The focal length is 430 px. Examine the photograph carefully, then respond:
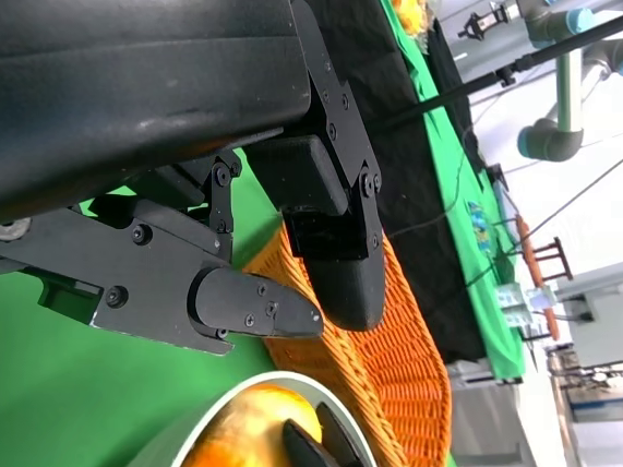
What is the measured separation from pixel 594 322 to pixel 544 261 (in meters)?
0.352

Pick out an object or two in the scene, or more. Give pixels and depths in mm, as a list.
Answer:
- basket wall [399,354]: 501 mm

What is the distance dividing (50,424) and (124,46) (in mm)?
228

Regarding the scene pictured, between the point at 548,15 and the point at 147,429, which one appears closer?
the point at 147,429

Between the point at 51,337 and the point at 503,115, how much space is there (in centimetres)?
197.5

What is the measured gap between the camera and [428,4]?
964mm

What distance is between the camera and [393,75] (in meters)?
0.878

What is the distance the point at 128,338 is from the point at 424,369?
0.355 meters

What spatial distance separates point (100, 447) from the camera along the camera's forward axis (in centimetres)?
23.6

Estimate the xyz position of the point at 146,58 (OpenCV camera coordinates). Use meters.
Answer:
(-0.024, -0.026, 0.064)

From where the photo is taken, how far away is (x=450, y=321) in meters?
1.030

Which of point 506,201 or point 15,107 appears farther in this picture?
point 506,201

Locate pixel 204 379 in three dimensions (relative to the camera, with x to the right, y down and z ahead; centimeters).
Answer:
(-7.8, 10.6, 31.1)

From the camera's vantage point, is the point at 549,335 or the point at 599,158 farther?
the point at 599,158

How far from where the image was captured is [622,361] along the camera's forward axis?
4.065ft

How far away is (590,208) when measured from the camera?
1912 mm

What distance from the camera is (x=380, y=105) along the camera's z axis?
0.907 metres

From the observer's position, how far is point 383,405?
49.3 centimetres
